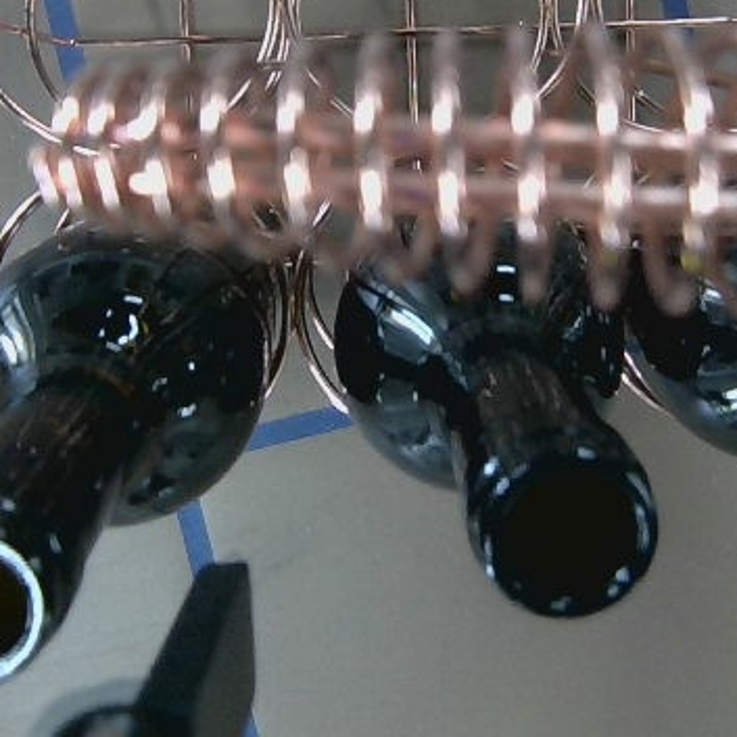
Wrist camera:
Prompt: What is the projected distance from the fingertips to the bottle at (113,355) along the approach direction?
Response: Roughly 1.8 in.

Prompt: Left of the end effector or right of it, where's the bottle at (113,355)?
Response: Left.

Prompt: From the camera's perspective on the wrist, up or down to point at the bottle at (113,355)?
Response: Up.

